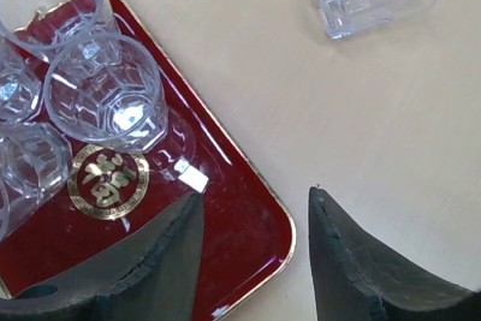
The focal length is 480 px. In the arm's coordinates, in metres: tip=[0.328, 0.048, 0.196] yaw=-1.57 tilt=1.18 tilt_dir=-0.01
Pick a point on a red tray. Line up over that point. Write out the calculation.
Red tray: at (249, 242)
Spot straight below the gripper: (260, 247)
Gap right in the image ≈ -0.007 m
Gap up in the image ≈ 0.004 m
Image right, in the arm's axes = (cos(yaw), sin(yaw)) = (cos(-1.57), sin(-1.57)) = (0.001, -1.000)
Image up, in the arm's axes = (-sin(yaw), cos(yaw)) = (1.000, 0.001)
Move = gap right × image right + gap up × image up = -0.007 × (0.001, -1.000) + 0.004 × (1.000, 0.001) = (0.004, 0.007) m
Goal = tip + move = (0.328, 0.048) + (0.004, 0.007) = (0.332, 0.055) m
Length of the move = √(0.004² + 0.007²) = 0.008 m
Lined up to begin with (within 0.02 m)? 0.008 < 0.02, so yes
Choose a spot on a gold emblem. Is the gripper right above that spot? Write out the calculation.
Gold emblem: at (107, 179)
Spot straight below the gripper: (260, 247)
Gap right in the image ≈ -0.103 m
Gap up in the image ≈ 0.045 m
Image right, in the arm's axes = (cos(yaw), sin(yaw)) = (cos(-1.57), sin(-1.57)) = (0.001, -1.000)
Image up, in the arm's axes = (-sin(yaw), cos(yaw)) = (1.000, 0.001)
Move = gap right × image right + gap up × image up = -0.103 × (0.001, -1.000) + 0.045 × (1.000, 0.001) = (0.045, 0.103) m
Goal = tip + move = (0.328, 0.048) + (0.045, 0.103) = (0.373, 0.151) m
Length of the move = √(0.045² + 0.103²) = 0.112 m
Lined up (within 0.02 m)? 0.112 ≥ 0.02, so no
